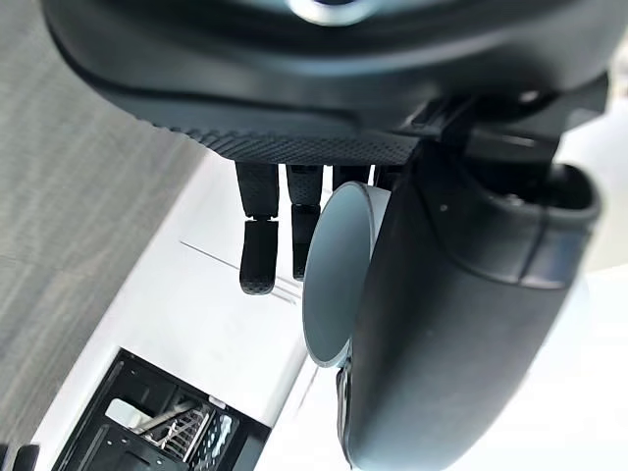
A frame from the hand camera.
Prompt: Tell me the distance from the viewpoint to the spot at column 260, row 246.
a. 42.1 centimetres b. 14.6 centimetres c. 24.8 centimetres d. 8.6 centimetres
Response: b.

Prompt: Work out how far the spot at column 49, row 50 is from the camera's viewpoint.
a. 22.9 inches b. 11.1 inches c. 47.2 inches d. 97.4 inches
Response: a.

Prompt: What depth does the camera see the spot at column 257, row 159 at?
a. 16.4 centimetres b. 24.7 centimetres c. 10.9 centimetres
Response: c.

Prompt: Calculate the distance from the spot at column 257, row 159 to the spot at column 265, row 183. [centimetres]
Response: 2.3 centimetres

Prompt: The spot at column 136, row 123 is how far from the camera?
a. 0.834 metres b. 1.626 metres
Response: a.

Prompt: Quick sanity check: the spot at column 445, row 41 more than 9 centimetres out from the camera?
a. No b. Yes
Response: a.

